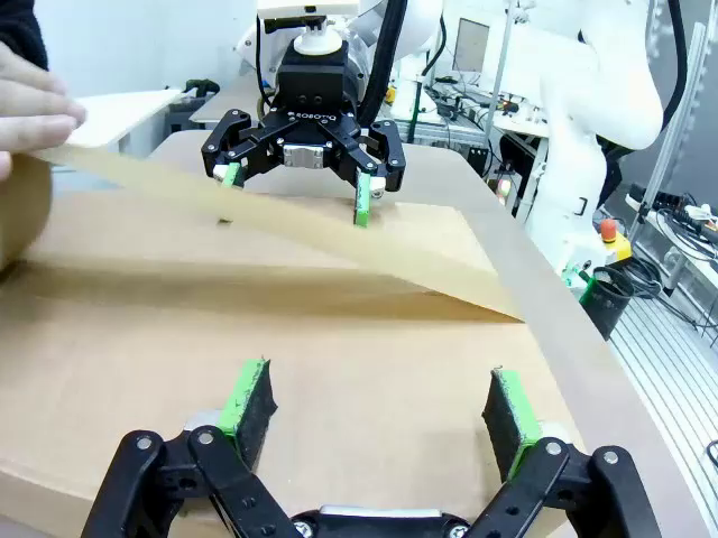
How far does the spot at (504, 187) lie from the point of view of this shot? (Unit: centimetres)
About 191 centimetres.
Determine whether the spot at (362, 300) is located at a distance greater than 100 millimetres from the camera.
Yes.
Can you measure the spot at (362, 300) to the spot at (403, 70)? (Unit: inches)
Close to 63 inches.
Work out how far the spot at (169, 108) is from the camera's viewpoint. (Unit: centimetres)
It's roughly 240 centimetres from the lens.
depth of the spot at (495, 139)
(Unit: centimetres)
Somewhere near 169 centimetres.
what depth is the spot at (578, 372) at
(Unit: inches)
Depth: 13 inches.
